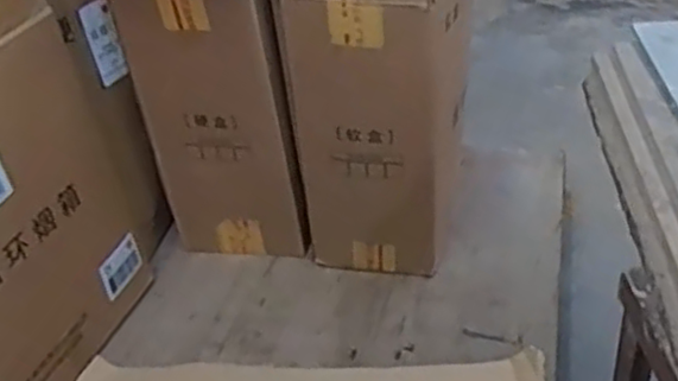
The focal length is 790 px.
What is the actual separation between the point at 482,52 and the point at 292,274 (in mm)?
1013

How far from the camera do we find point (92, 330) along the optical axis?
53.36 inches

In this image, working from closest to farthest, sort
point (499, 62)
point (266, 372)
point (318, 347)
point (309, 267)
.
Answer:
1. point (266, 372)
2. point (318, 347)
3. point (309, 267)
4. point (499, 62)

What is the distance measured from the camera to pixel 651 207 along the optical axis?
0.692 metres

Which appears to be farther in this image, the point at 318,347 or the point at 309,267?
the point at 309,267

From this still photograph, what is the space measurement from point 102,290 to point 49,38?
42.6 cm

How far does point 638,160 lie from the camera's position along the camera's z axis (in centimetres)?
74.7

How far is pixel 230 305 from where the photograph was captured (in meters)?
1.448

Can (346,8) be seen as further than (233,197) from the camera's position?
No

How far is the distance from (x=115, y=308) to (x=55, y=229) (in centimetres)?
21.7

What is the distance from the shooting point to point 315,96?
1279 millimetres

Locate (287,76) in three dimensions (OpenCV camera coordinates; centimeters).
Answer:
(-8.2, -18.8, 128.9)

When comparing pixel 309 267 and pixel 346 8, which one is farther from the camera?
pixel 309 267

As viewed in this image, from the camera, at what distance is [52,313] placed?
50.06 inches

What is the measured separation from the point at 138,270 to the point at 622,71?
94.9 centimetres

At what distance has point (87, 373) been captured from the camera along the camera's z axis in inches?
31.15

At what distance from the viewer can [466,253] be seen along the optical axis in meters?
1.471

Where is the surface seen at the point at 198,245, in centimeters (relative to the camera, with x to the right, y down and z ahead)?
(-26.5, 10.1, 155.5)

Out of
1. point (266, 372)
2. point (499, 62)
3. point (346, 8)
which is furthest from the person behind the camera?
point (499, 62)

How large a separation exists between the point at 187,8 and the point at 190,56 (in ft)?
0.287

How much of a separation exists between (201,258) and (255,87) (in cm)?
39.5

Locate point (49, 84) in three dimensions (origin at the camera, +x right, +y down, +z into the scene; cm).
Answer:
(-43.0, -16.0, 121.2)

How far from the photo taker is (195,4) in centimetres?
122.7
